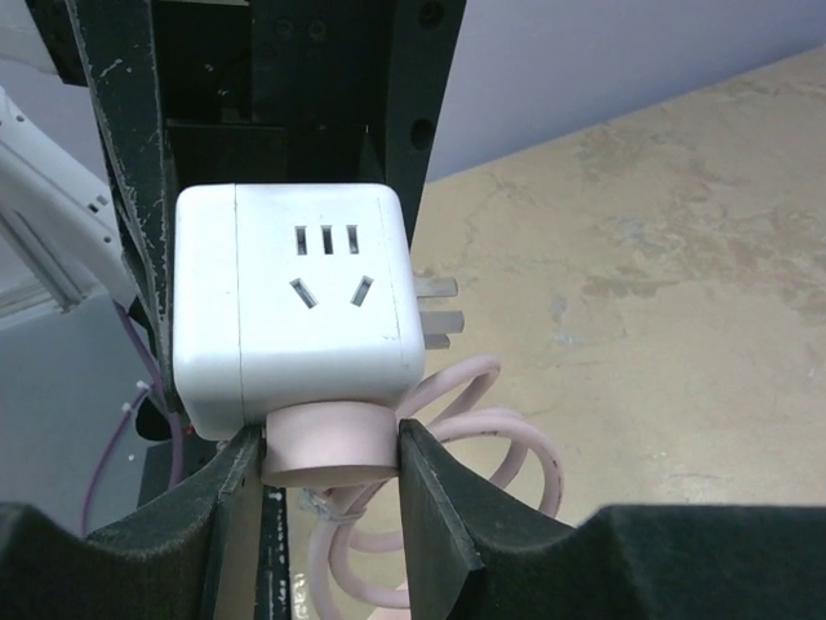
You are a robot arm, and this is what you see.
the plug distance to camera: 12.7 cm
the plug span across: 5.6 cm
